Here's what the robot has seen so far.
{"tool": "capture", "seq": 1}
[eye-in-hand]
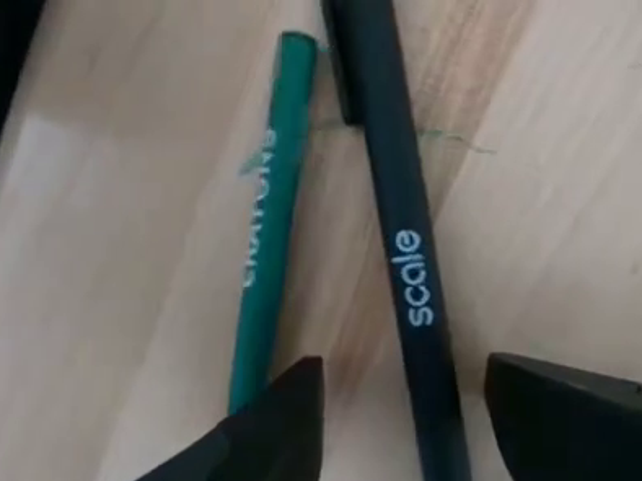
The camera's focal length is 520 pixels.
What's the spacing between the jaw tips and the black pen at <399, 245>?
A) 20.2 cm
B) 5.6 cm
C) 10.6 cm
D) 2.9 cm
D
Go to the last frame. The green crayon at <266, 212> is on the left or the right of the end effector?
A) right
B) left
B
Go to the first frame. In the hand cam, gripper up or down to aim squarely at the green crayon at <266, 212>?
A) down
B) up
B
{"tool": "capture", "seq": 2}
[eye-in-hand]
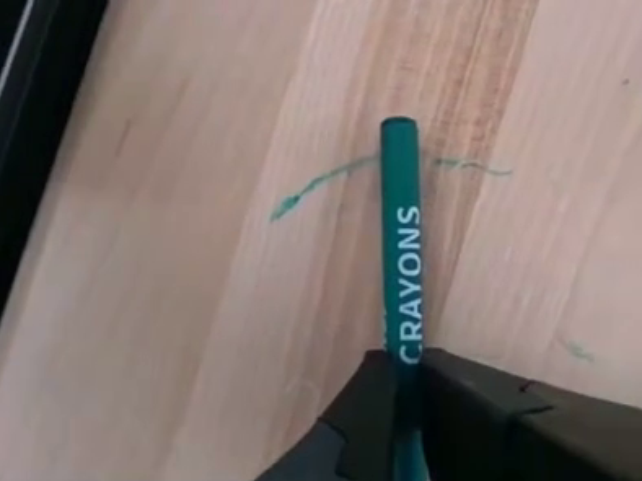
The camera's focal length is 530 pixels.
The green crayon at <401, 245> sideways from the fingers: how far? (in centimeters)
Left 0.3 cm.
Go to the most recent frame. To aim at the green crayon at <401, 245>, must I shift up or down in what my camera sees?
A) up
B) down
A
